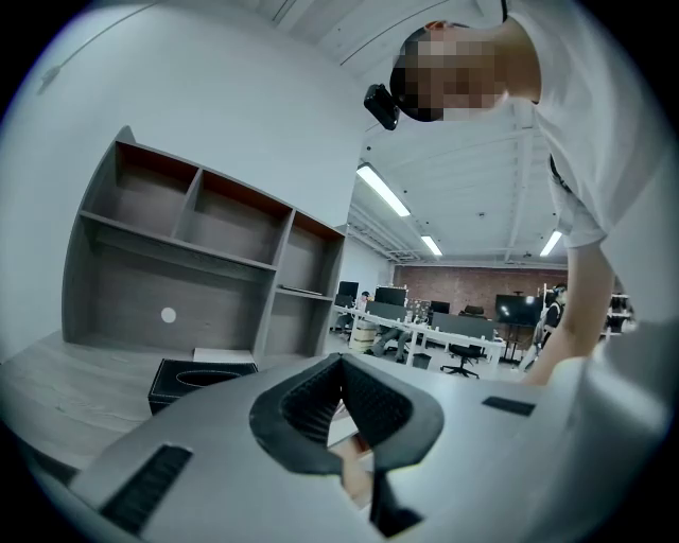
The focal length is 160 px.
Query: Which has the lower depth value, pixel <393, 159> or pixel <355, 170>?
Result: pixel <355, 170>
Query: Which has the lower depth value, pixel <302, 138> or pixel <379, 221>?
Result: pixel <302, 138>
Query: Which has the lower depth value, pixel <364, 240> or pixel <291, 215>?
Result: pixel <291, 215>
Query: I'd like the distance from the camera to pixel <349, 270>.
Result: 4.70 metres
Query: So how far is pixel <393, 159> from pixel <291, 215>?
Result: 2.19 metres
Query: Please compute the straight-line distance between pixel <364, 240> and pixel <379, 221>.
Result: 1.08 metres
